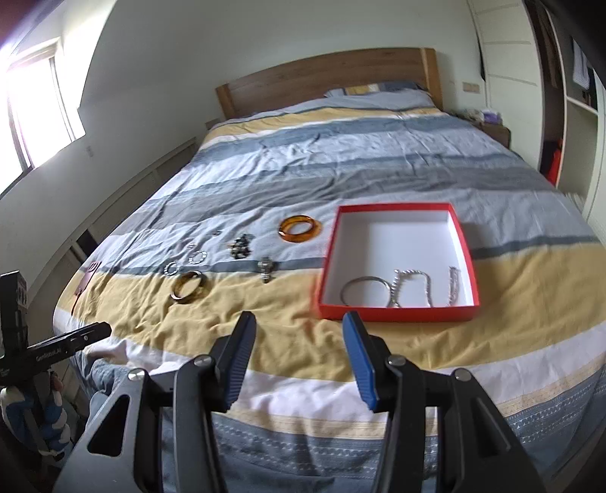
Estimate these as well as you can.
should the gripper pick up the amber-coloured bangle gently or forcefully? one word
Gently
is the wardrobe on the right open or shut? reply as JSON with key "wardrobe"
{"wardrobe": "open"}
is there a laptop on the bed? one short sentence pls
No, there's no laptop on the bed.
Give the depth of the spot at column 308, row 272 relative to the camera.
Roughly 365 mm.
